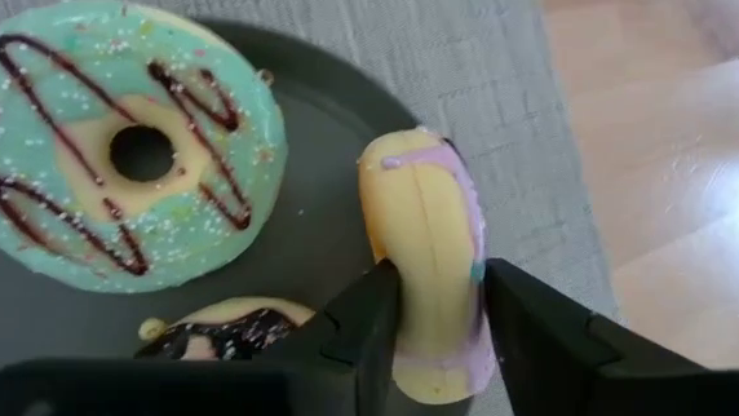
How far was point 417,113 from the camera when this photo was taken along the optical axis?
18.5cm

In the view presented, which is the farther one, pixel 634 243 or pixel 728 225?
pixel 728 225

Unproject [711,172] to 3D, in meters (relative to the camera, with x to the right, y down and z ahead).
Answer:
(0.211, -0.022, 0.245)

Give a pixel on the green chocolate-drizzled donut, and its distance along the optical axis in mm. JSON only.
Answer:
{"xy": [136, 160], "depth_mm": 127}

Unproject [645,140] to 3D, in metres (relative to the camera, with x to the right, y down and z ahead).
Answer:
(0.157, -0.039, 0.229)

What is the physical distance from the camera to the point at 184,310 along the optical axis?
0.482 ft

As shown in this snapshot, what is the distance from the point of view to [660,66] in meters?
0.237

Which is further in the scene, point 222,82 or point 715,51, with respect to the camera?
point 715,51

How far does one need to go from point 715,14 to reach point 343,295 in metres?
0.320

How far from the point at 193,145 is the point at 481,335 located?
9.5 cm

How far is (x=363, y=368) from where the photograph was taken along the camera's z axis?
0.064 metres

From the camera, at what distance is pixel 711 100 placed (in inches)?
9.80

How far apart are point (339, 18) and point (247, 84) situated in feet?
0.232

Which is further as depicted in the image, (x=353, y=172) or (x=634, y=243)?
(x=634, y=243)

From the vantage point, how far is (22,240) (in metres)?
0.110

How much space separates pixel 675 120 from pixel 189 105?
26.2 centimetres

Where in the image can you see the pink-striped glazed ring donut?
[428, 274]

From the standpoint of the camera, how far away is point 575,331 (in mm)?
64

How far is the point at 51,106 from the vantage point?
107 millimetres
